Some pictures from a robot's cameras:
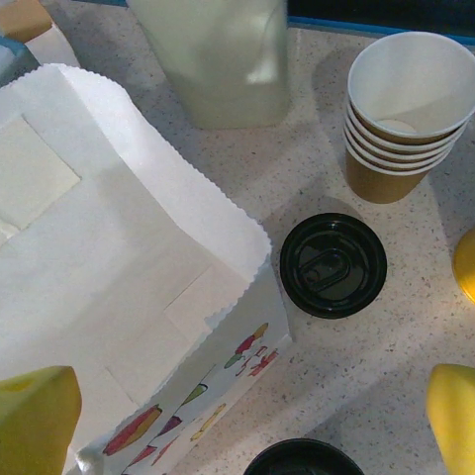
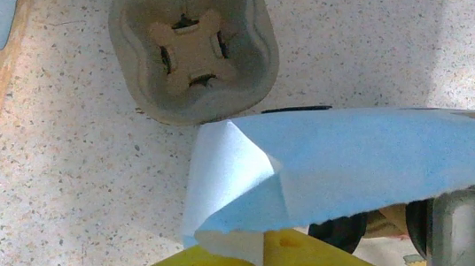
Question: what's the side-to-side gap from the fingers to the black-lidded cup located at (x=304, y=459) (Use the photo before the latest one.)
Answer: 3.4 centimeters to the right

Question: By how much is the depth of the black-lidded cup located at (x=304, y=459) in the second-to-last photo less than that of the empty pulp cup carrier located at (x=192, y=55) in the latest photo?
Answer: 3.5 centimeters

